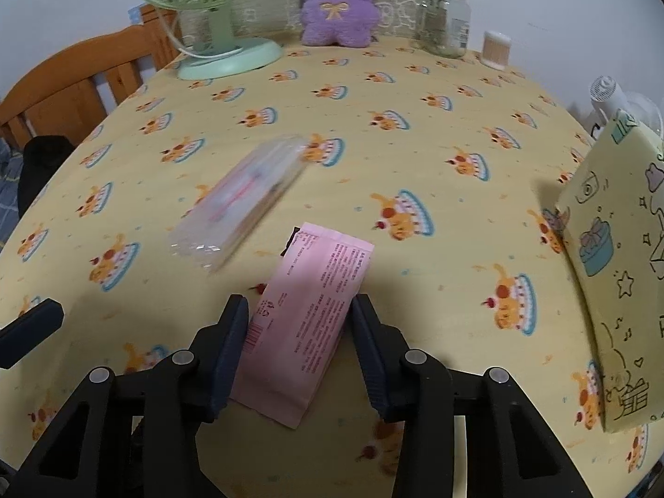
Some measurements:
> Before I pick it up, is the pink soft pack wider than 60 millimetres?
No.
